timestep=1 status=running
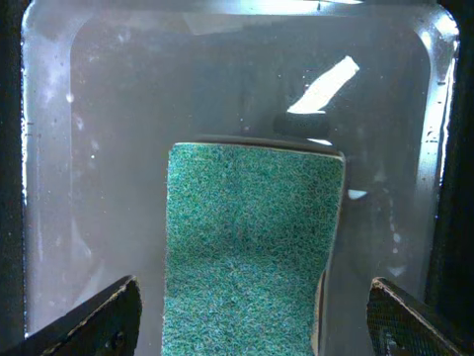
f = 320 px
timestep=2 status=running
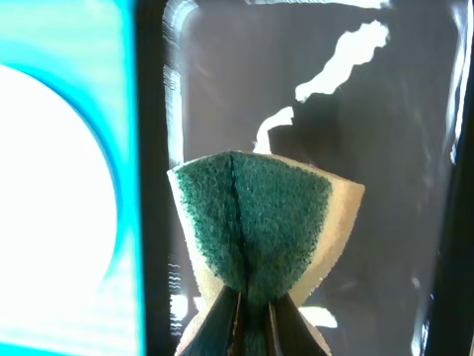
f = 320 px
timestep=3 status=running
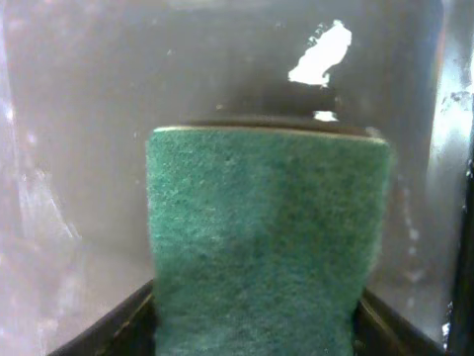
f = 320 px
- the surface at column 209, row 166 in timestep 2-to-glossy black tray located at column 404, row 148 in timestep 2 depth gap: 90 millimetres
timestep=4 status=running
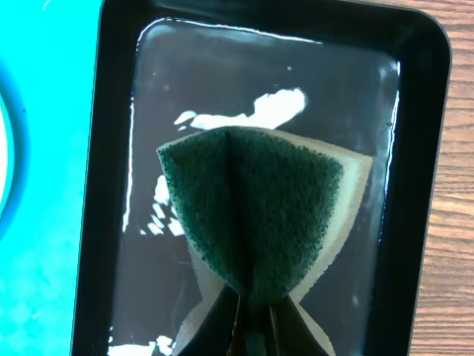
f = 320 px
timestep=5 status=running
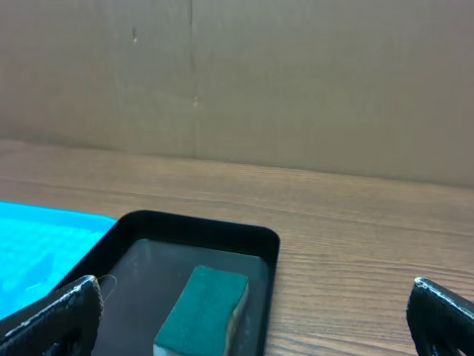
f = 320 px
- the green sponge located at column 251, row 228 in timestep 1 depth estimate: 102 millimetres
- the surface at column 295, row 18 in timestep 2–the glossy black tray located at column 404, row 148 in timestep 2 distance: 101 millimetres
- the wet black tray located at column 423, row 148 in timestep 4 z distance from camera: 181 millimetres
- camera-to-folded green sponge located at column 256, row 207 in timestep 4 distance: 85 millimetres
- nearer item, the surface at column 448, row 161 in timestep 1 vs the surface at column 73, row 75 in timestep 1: the surface at column 448, row 161 in timestep 1
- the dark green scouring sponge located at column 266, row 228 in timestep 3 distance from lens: 75 millimetres
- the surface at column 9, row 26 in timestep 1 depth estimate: 133 millimetres
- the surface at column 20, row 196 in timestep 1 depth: 146 millimetres
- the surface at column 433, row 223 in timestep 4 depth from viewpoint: 215 millimetres
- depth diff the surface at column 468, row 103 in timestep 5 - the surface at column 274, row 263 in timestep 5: 181 millimetres
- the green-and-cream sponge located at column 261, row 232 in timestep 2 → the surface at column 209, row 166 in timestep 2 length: 25 millimetres
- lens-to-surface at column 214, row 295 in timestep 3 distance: 80 millimetres
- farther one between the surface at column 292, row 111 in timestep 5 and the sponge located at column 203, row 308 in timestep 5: the surface at column 292, row 111 in timestep 5
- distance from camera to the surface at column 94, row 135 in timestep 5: 673 millimetres
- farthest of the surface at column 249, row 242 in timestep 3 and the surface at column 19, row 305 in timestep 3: the surface at column 19, row 305 in timestep 3
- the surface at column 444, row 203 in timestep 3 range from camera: 95 millimetres
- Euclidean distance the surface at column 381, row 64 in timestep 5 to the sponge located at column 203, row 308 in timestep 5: 476 millimetres
